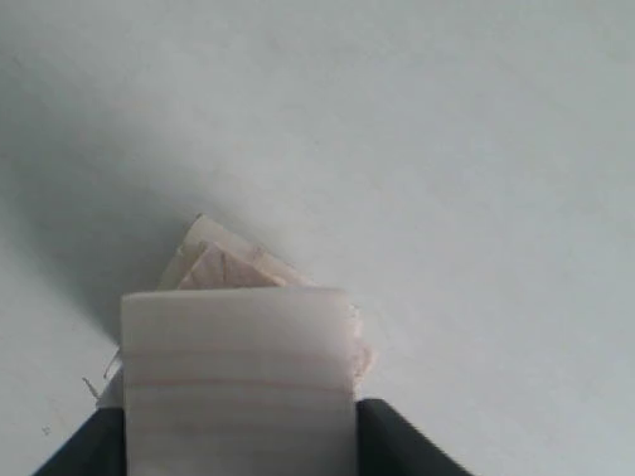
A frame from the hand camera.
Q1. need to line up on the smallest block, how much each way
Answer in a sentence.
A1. For a straight-on approach to the smallest block, shift the end effector 0.0 centimeters to the left and 1.6 centimeters up.

